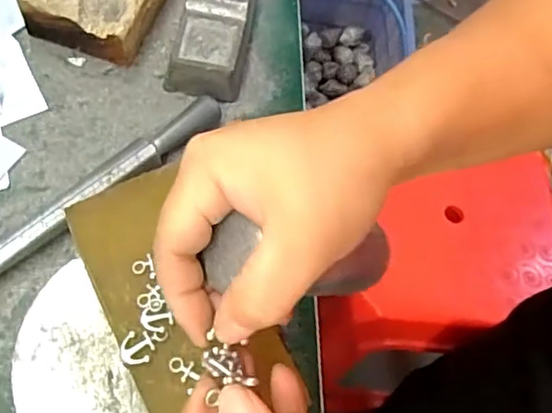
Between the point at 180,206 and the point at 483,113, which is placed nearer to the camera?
the point at 180,206

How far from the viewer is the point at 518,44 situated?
0.849 feet

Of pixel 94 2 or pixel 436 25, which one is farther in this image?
pixel 436 25

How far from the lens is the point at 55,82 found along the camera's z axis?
1.393ft

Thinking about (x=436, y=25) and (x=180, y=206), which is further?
(x=436, y=25)

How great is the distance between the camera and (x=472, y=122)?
246mm

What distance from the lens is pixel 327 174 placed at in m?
0.21

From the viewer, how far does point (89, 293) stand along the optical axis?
324 millimetres

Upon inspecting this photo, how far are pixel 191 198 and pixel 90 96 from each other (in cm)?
24.5

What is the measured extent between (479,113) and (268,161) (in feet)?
0.32

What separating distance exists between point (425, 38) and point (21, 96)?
130.9 centimetres

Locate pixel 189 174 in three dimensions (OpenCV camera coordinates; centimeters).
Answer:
(-3.2, -1.2, 21.3)

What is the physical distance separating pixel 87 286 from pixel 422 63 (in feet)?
0.70

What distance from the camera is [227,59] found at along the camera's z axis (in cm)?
41.7

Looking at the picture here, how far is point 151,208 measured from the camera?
33.1 centimetres

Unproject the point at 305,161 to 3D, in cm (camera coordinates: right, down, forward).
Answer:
(1.1, -1.7, 21.2)

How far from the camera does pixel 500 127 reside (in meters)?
0.26

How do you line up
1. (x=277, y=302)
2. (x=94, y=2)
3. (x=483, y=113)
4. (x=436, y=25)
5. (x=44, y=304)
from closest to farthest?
(x=277, y=302) < (x=483, y=113) < (x=44, y=304) < (x=94, y=2) < (x=436, y=25)

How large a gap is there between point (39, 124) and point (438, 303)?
484mm

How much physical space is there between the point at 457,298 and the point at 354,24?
2.683 feet

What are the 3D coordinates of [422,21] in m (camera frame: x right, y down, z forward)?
(0.388, -0.495, 1.534)

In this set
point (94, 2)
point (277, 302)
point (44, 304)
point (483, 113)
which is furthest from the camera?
point (94, 2)

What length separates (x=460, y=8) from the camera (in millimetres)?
1559
